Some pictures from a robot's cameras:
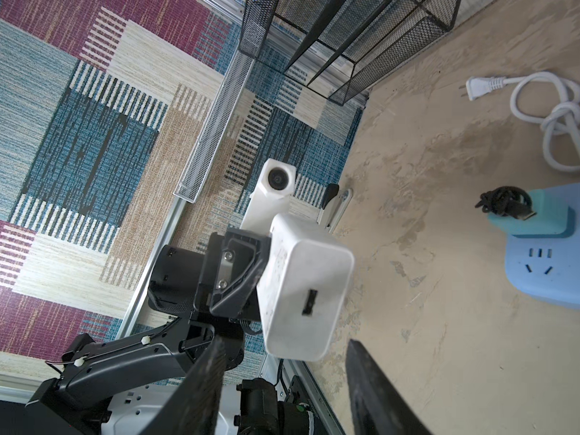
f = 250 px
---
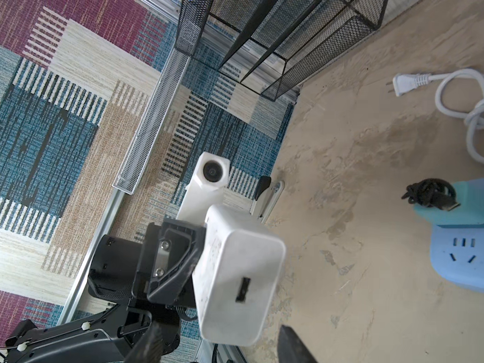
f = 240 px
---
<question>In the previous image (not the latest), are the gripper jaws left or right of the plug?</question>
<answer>left</answer>
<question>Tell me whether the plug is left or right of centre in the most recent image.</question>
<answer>right</answer>
